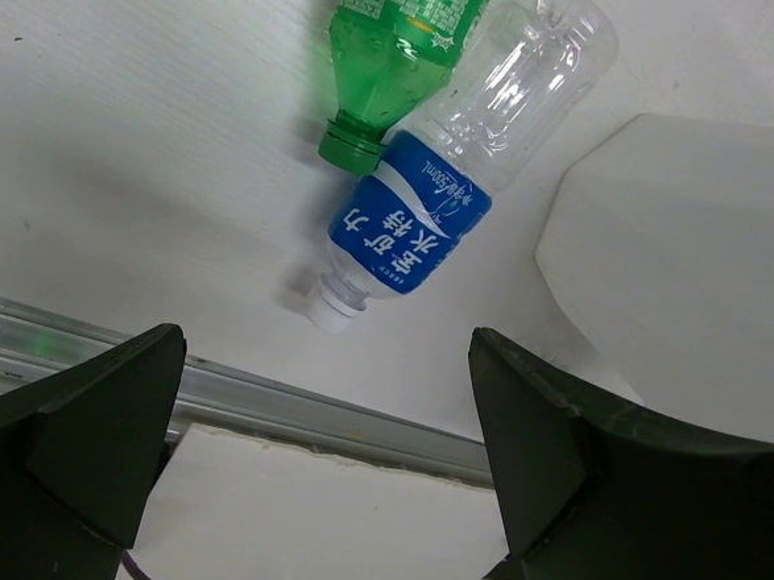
Turned upside down by a half turn, would the image show the blue-labelled bottle at column 546, row 44 in its left half?
1) no
2) yes
2) yes
Which would survive longer if the image were gradually cropped from the right: the green bottle at column 409, row 11 or the blue-labelled bottle at column 546, row 44?
1) the blue-labelled bottle
2) the green bottle
2) the green bottle
